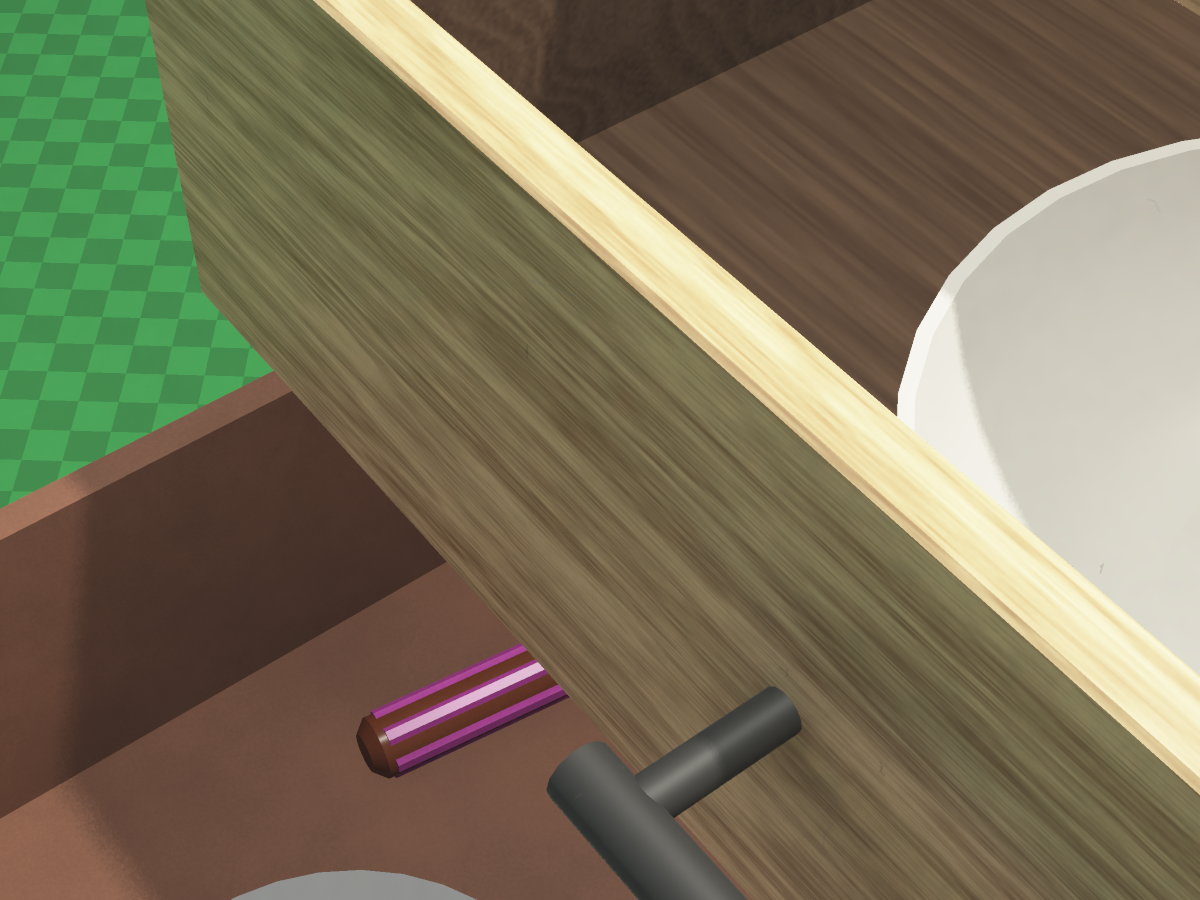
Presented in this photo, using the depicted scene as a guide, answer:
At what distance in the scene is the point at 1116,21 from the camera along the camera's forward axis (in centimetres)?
48.9

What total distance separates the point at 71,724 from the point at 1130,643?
31.4 centimetres

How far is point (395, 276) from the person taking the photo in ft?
1.078

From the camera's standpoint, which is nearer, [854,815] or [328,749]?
[854,815]

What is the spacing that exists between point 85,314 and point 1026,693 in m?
0.611

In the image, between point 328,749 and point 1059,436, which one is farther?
point 328,749

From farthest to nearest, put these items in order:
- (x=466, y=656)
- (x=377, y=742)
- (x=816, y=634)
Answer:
(x=466, y=656) → (x=377, y=742) → (x=816, y=634)

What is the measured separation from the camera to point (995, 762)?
242 millimetres

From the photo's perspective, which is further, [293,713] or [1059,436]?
[293,713]

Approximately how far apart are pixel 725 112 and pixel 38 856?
0.242m

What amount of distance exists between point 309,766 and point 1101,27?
0.270 metres

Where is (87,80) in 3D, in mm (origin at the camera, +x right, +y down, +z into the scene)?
(-230, -166, 877)

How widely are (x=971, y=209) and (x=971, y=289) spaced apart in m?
0.084

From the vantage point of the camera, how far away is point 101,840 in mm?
472

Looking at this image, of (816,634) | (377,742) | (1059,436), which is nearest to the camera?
(816,634)

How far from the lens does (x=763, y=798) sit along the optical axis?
305 mm

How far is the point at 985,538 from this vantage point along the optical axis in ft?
0.762

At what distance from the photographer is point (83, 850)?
47.0cm

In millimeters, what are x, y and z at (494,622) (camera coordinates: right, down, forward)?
(-28, 46, 516)

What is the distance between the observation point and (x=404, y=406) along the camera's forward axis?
13.93 inches

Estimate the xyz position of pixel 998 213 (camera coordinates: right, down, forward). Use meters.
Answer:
(0.090, -0.053, 0.441)

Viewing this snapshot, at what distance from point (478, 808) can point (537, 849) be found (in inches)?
0.73

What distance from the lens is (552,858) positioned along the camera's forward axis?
1.542 feet
